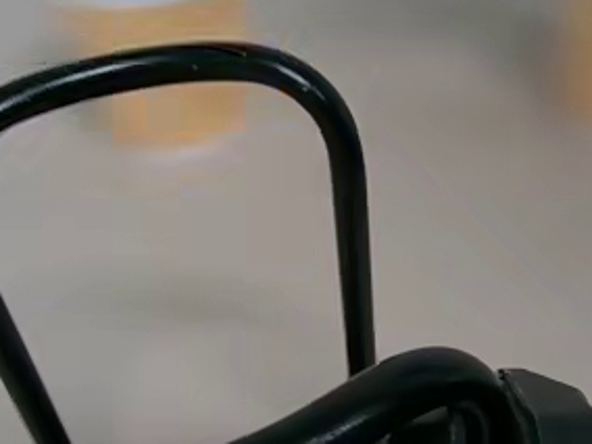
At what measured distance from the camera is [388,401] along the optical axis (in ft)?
0.243

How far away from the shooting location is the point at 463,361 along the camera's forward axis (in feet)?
0.260

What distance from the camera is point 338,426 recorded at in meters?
0.072

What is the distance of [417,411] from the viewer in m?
0.076

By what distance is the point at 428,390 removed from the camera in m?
0.076

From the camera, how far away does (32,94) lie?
113 millimetres

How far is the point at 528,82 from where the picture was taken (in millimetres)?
345

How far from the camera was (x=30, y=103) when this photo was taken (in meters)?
0.114
